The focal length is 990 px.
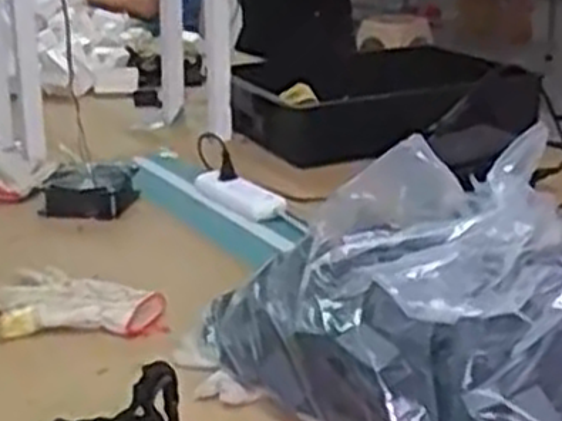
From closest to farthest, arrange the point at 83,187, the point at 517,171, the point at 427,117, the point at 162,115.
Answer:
the point at 517,171, the point at 83,187, the point at 427,117, the point at 162,115

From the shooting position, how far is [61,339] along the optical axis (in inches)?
39.65

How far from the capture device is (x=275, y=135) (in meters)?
1.61

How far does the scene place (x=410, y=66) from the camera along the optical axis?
2.09 m

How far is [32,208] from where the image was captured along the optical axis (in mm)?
1370

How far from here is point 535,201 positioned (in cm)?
91.7

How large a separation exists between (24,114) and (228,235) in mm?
690

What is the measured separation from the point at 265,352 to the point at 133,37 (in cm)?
173.0

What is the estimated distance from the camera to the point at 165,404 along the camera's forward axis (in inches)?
31.04

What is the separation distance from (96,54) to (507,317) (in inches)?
57.04

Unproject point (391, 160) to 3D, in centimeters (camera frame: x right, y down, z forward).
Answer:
(11.9, -5.4, 107.9)

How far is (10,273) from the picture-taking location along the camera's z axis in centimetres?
111.0

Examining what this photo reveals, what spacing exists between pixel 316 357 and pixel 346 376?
3.2 cm

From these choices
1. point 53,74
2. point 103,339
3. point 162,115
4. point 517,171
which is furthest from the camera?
point 53,74

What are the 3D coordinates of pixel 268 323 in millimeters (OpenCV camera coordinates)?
(-12, 102, 899)

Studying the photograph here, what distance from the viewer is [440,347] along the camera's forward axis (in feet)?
2.73

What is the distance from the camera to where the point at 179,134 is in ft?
5.79

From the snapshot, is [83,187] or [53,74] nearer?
[83,187]

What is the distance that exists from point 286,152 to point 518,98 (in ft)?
1.20

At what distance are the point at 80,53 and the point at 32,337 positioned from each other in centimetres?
121.2

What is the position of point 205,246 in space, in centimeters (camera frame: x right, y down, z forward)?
(-9.6, 4.6, 126.1)

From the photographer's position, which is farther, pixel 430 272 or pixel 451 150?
pixel 451 150

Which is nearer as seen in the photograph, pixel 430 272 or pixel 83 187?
pixel 430 272
